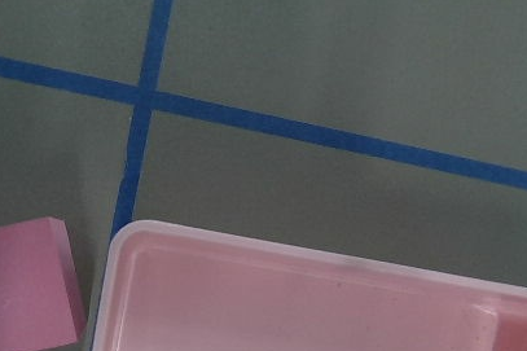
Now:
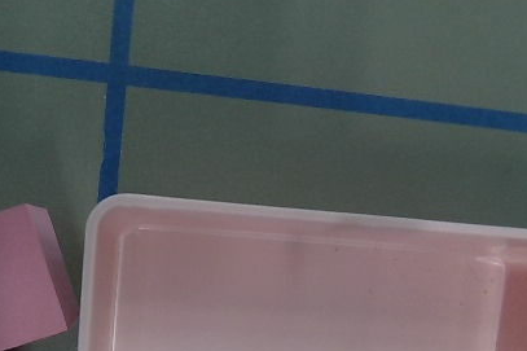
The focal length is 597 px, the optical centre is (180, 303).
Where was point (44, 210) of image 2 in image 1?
[63, 222]
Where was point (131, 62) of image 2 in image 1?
[159, 88]
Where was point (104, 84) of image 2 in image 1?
[131, 106]
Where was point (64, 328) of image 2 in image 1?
[73, 340]
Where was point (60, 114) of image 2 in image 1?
[85, 131]
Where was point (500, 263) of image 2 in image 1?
[493, 312]
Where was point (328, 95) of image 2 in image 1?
[344, 136]
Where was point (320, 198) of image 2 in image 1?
[328, 235]
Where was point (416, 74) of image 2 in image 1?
[429, 125]
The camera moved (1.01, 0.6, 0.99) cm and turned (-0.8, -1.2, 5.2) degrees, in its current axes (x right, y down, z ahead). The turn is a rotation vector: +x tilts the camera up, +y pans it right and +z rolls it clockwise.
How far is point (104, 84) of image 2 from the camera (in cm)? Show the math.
In image 1: (131, 106)
Lens distortion: small
Without the rotation = (131, 106) rotated by (0.8, 1.2, -5.2) degrees = (125, 102)
Parallax in x = 125 - 104 = 21 px
Pixels from centre = 125 - 180 = -55 px
Depth = (focal length × move right - pixels from centre × move ahead) / parallax = (597 × 1.01 - (-55) × 0.99) / 21 = (602.97 - (-54.45)) / 21 = 657.42 / 21 = 31.3 cm
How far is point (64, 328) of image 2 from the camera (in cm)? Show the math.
In image 1: (73, 340)
Lens distortion: small
Without the rotation = (73, 340) rotated by (0.8, 1.2, -5.2) degrees = (89, 340)
Parallax in x = 89 - 64 = 25 px
Pixels from centre = 89 - 180 = -91 px
Depth = (focal length × move right - pixels from centre × move ahead) / parallax = (597 × 1.01 - (-91) × 0.99) / 25 = (602.97 - (-90.09)) / 25 = 693.06 / 25 = 27.7 cm
